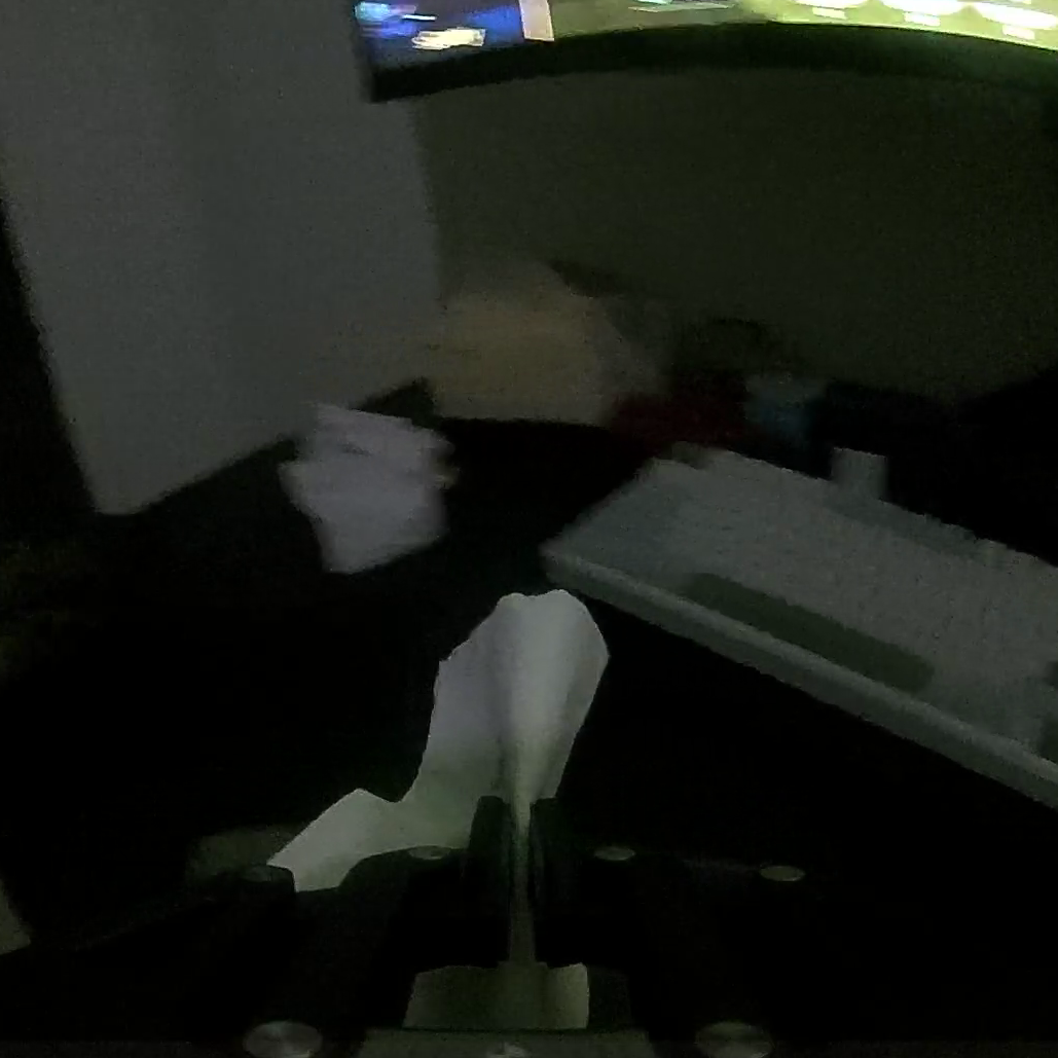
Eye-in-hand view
Is more or less of the white tissue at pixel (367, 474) found on the photo's left half than on its right half?
more
Scanning this photo from bottom to top, which of the wide curved monitor or the white tissue do you reach last?
the wide curved monitor
Towing the wide curved monitor and the white tissue away from the lens together, is the white tissue the trailing one?
no
